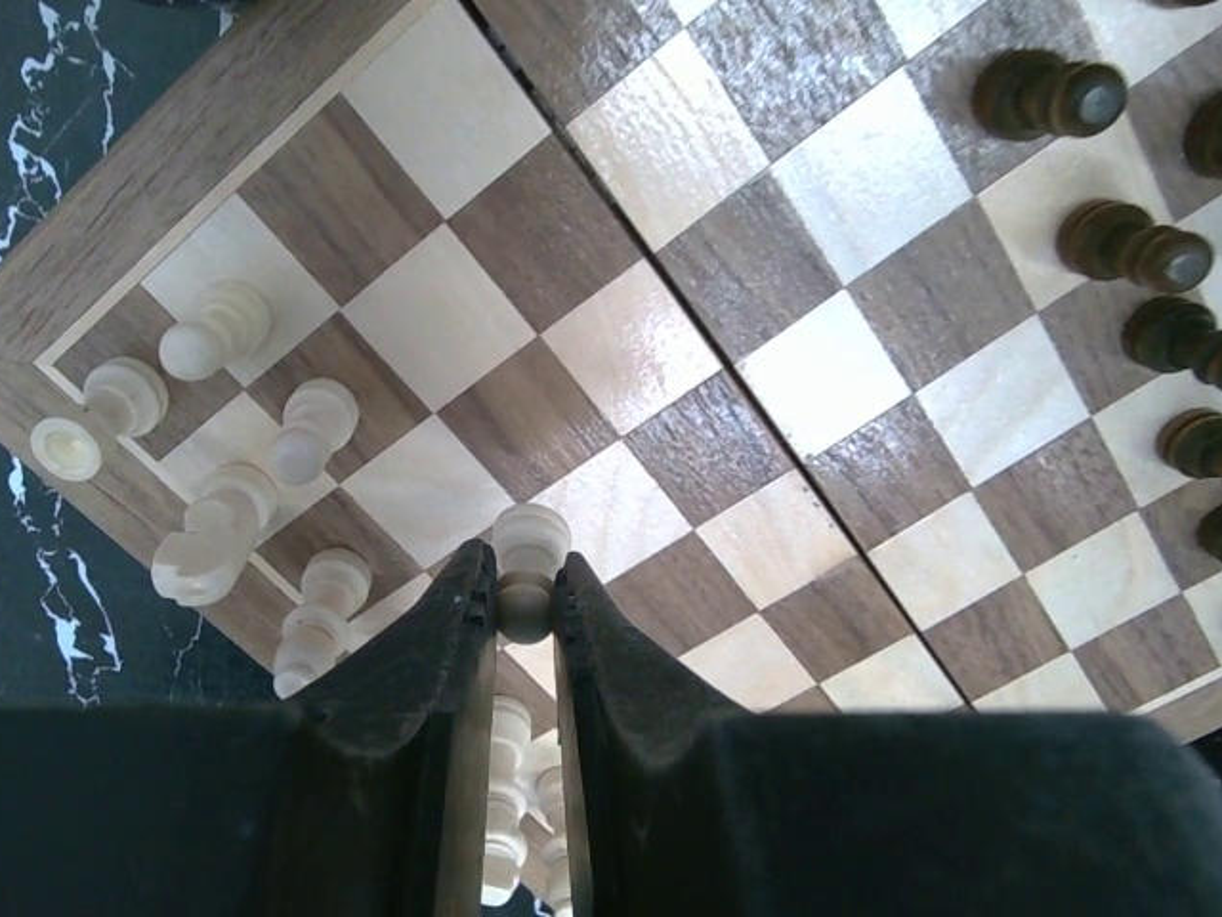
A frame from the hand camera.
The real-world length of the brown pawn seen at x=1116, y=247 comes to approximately 2.8 centimeters.
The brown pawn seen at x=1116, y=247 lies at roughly 15.6 centimeters from the camera.
